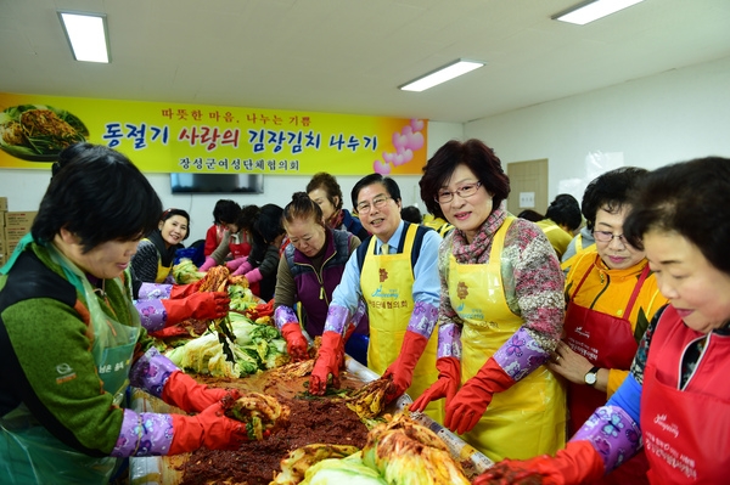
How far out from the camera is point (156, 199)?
4.51 ft

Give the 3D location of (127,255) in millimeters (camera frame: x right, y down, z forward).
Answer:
(-707, 40, 1379)

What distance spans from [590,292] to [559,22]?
3895 mm

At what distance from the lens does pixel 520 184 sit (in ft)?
31.0

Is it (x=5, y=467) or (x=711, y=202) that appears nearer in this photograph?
(x=711, y=202)

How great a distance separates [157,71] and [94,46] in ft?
3.39

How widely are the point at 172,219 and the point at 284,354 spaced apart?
2.38m

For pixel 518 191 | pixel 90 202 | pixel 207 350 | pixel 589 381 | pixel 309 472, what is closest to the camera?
pixel 90 202

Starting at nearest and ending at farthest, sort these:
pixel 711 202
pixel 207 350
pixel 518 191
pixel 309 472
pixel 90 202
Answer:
pixel 711 202 → pixel 90 202 → pixel 309 472 → pixel 207 350 → pixel 518 191

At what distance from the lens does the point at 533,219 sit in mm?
5336

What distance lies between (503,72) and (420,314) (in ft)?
17.3

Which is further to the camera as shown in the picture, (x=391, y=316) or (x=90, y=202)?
(x=391, y=316)

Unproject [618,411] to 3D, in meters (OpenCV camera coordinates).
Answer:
(0.74, 0.49, 1.35)

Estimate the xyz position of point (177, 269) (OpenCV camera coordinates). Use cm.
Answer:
(-231, 33, 571)

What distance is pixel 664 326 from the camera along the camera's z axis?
1.26 metres

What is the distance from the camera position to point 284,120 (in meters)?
9.18

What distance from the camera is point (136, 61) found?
19.6ft

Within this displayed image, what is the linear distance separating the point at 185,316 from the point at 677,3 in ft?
16.8

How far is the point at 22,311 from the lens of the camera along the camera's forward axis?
1.17 m

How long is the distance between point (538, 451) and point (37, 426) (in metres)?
1.87

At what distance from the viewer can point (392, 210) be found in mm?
2744

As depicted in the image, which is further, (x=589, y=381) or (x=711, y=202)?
(x=589, y=381)

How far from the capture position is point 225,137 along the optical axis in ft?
28.9
